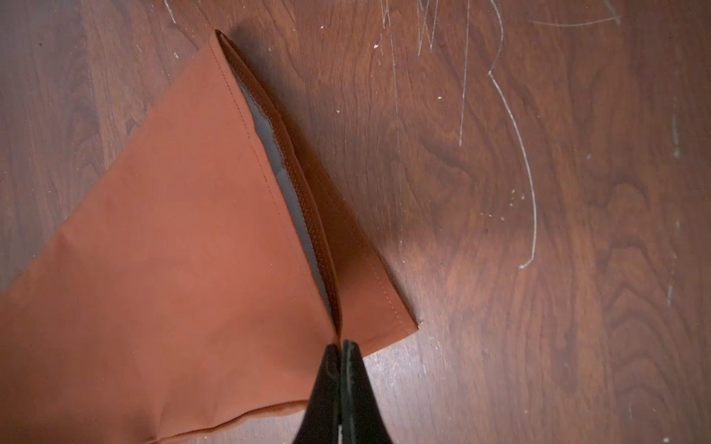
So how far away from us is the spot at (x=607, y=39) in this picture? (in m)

0.140 meters.

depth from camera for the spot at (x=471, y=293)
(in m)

0.161 meters.

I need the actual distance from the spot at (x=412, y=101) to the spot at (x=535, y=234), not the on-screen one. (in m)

0.109 meters.

